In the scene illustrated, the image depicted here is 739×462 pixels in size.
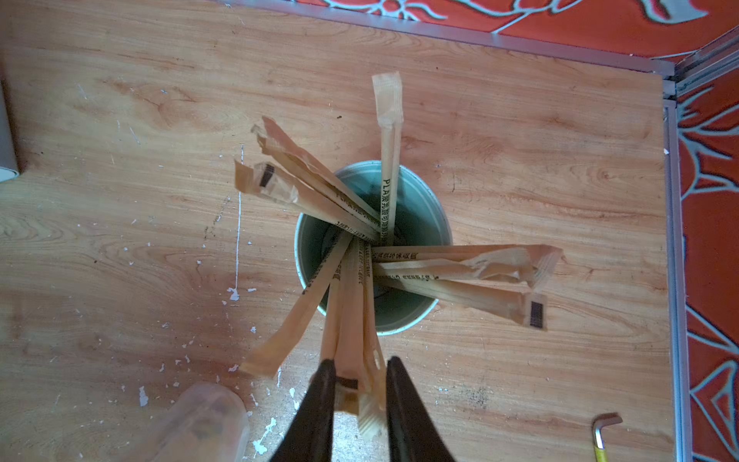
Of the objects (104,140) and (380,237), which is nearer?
(380,237)

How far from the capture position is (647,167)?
0.35 meters

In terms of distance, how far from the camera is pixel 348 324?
13.8cm

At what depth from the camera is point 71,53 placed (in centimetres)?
34.2

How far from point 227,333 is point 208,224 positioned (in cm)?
12.5

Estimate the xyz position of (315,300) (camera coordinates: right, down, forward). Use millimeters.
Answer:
(-26, 39, 147)

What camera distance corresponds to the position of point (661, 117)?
36.2cm

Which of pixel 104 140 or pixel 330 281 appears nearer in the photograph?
pixel 330 281

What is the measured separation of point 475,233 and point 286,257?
24.1cm

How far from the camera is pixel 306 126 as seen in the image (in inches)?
13.42

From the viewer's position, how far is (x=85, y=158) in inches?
12.78

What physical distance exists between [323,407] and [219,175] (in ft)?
1.07

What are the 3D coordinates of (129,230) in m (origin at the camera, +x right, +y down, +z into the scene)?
(-0.283, 0.006, 0.315)

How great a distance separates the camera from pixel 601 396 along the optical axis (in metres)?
0.31

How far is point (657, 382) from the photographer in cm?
31.7

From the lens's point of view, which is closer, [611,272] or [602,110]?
[611,272]

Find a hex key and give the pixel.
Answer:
(601, 454)

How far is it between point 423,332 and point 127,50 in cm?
51.7
